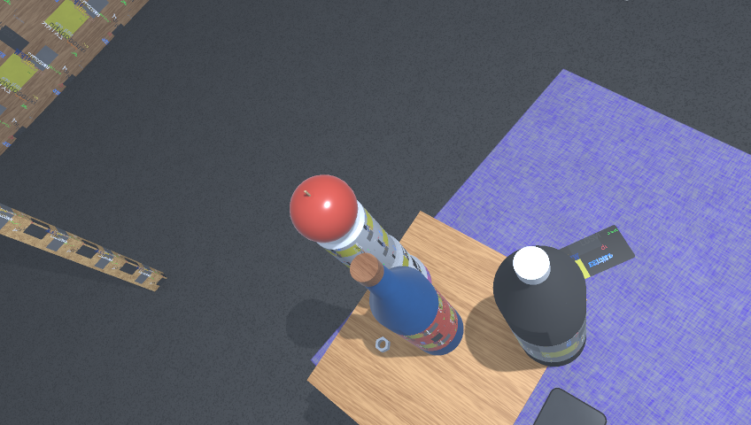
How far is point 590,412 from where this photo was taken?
25.78 inches

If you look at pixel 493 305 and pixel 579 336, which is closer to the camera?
pixel 579 336

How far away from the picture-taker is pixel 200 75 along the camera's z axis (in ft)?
7.401

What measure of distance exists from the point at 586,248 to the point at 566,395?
0.205 m

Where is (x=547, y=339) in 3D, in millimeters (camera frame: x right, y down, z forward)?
(174, 129, 528)

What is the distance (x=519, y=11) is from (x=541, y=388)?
1.469 m

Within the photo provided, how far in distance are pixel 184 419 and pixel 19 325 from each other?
3.023 feet

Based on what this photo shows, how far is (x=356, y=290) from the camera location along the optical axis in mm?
1592

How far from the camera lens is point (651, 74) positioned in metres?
1.538

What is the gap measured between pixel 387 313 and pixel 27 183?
2423 millimetres

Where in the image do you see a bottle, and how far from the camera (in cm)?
(544,303), 47.3 cm

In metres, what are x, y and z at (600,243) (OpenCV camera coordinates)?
(0.318, 0.044, 0.739)

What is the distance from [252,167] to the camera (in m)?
1.939

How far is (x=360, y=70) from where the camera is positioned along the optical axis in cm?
194.4

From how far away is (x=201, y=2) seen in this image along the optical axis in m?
2.468

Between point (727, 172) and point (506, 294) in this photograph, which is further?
point (727, 172)

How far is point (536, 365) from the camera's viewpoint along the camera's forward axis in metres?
0.704

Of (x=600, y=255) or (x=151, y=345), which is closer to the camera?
(x=600, y=255)
